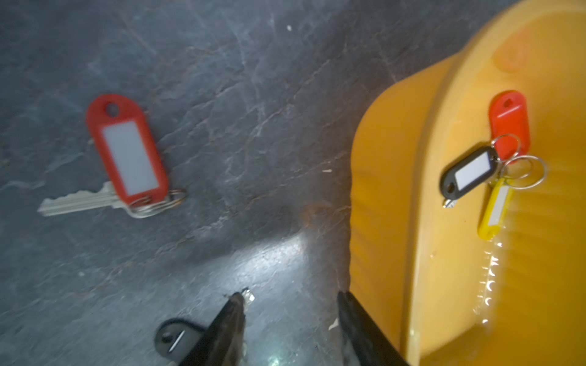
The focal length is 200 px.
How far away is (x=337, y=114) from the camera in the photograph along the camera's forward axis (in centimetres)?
11.7

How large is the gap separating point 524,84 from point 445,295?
15.4cm

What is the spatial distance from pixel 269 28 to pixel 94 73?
0.08 m

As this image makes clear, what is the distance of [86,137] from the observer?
0.09 meters

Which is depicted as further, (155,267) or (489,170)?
(489,170)

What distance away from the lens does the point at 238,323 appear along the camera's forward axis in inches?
3.26

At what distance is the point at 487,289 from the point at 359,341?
0.607 ft

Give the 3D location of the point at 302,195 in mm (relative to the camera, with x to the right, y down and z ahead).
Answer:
(7, 6, 122)

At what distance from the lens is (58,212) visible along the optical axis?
93 millimetres

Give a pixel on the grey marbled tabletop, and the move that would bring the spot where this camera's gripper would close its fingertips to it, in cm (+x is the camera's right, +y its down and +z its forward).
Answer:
(253, 110), offset (-1.9, -8.6, 1.0)

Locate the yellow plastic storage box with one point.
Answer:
(396, 206)

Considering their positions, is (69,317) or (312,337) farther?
(312,337)

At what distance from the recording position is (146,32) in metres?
0.09

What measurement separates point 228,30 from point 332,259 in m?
0.13

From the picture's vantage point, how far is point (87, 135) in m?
0.09

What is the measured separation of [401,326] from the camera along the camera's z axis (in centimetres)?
7.3

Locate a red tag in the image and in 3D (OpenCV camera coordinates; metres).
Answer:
(510, 123), at (0.151, -0.039, 0.140)

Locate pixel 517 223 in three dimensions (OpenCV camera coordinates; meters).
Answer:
(0.174, 0.027, 0.157)

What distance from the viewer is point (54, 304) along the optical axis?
10.0cm

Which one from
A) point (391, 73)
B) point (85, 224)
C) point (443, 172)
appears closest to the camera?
point (85, 224)

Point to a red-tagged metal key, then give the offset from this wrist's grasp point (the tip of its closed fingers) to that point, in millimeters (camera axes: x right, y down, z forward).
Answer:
(127,159), offset (-75, -62, -2)
